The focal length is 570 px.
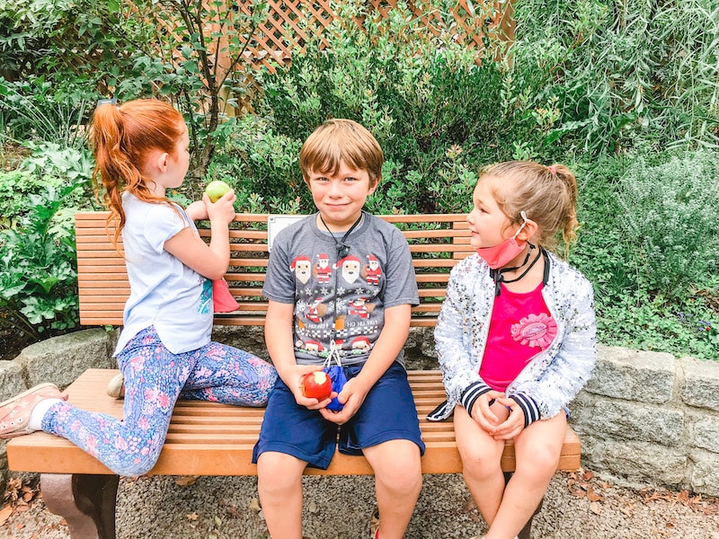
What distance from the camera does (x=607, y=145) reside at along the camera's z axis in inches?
165

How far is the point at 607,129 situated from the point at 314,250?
298cm

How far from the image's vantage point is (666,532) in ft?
8.04

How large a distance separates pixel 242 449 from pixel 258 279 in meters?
0.82

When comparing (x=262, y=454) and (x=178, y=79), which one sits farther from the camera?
(x=178, y=79)

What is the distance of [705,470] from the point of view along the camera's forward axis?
2555 millimetres

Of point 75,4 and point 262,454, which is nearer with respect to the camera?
point 262,454

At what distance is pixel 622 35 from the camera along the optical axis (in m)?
4.06

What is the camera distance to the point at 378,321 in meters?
2.18

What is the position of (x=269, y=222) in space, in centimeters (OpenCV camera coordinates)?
(-39, -20, 242)

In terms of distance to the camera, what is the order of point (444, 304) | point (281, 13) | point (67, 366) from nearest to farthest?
point (444, 304) → point (67, 366) → point (281, 13)

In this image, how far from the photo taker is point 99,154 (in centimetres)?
202

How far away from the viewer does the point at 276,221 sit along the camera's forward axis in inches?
95.2

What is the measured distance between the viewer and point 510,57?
4176mm

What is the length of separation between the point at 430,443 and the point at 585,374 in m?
0.63

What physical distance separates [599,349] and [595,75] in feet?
8.00

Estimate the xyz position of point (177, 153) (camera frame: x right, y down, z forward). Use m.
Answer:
(-0.68, -0.43, 2.12)

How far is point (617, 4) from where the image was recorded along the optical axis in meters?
4.19

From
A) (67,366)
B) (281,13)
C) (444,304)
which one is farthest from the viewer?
(281,13)

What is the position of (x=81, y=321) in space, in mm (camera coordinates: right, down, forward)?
(-1205, 224, 2453)

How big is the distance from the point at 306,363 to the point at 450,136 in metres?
1.62

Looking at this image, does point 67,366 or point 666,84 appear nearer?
point 67,366

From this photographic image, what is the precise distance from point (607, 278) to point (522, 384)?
1357mm
